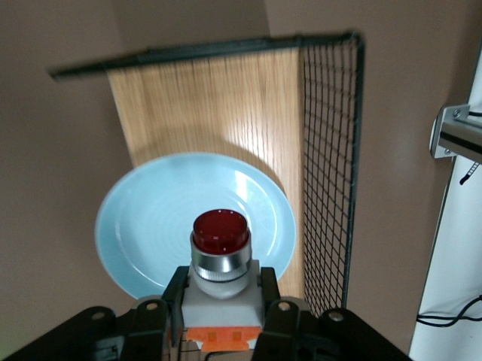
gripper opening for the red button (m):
0.02
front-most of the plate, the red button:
red button
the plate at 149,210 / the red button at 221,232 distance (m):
0.17
